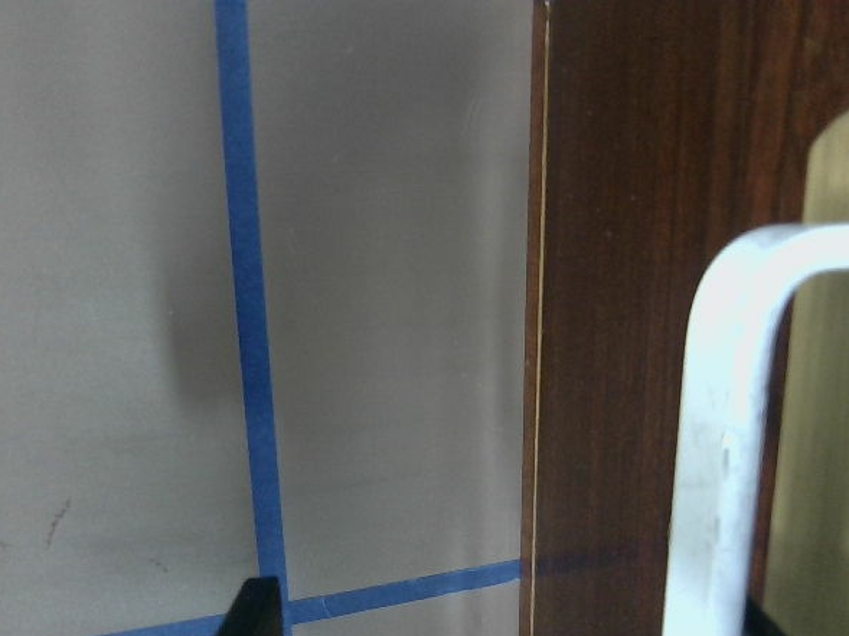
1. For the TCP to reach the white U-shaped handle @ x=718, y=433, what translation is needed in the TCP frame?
Right: 4.1 cm; up: 4.6 cm; back: 3.2 cm.
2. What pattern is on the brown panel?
It has a dark wood grain running along its length.
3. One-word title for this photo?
Handle
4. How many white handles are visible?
One
